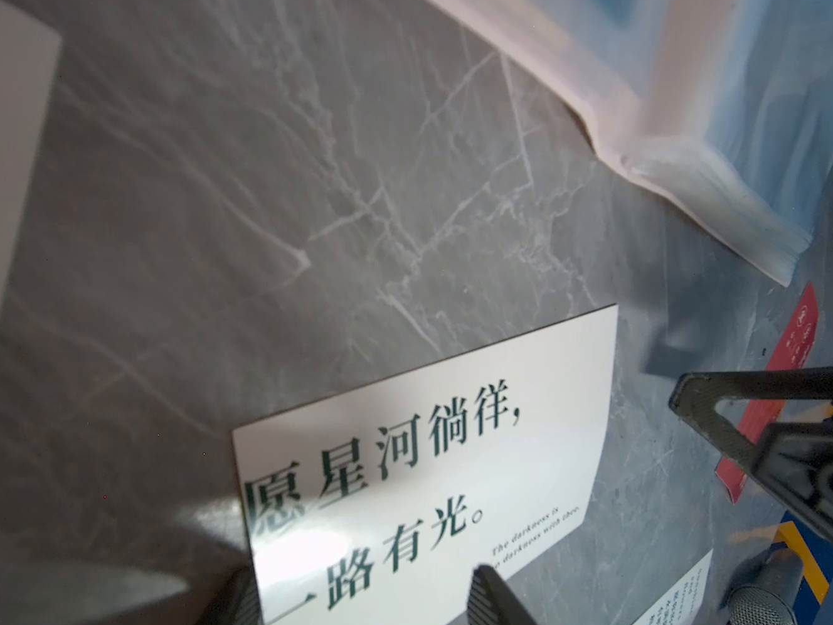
- Looking at the frame, which way is the white card seen at 460,452 from the red card seen at 790,352, up or down?
1: up
2: down
- 2
- relative to the camera, is the red card seen at 790,352 farther or closer than the white card seen at 460,452?
1: farther
2: closer
- 1
- To come in line with the stationary gripper, must the red card seen at 790,352 move to the left?
1: Yes
2: No
- 1
